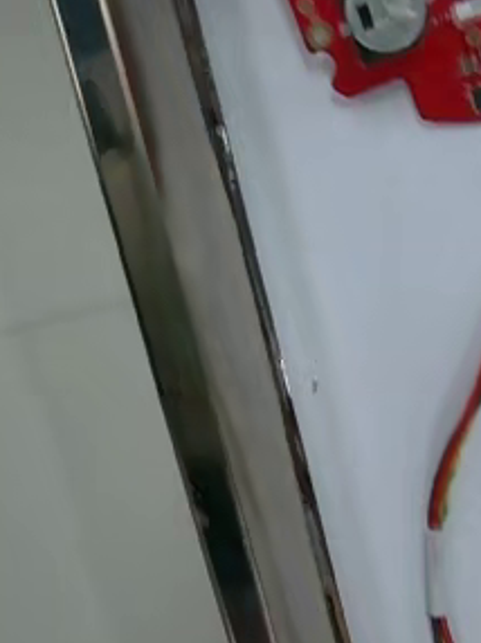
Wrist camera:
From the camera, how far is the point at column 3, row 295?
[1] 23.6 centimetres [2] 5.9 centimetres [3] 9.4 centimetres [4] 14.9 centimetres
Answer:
[1] 23.6 centimetres
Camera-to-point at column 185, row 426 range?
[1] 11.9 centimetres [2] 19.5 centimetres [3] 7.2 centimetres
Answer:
[2] 19.5 centimetres
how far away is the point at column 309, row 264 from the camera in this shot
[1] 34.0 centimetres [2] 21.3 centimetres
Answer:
[2] 21.3 centimetres
